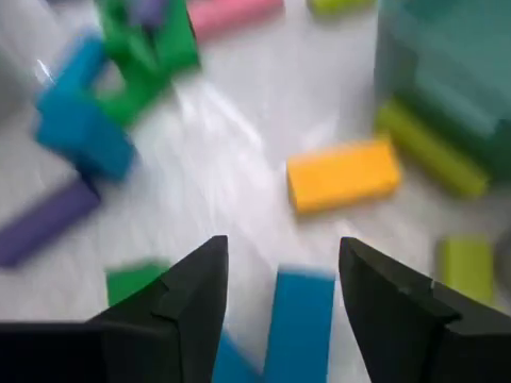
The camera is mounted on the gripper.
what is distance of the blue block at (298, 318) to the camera About 6.8 inches
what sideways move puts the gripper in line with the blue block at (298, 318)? Right 0.5 inches
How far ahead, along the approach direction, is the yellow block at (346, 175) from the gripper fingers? About 3.5 inches
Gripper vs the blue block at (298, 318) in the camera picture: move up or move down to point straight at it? Down
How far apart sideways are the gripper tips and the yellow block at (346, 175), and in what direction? Right 1.6 inches
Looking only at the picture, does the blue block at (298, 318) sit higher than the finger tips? No
